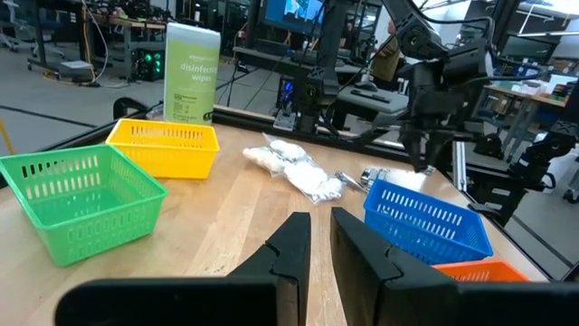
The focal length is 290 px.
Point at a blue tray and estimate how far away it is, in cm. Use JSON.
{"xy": [419, 216], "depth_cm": 44.7}
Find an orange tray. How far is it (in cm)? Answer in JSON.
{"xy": [485, 271], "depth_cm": 31.7}
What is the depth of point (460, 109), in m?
0.47
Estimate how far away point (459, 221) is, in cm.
42.7
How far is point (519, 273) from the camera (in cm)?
30.5
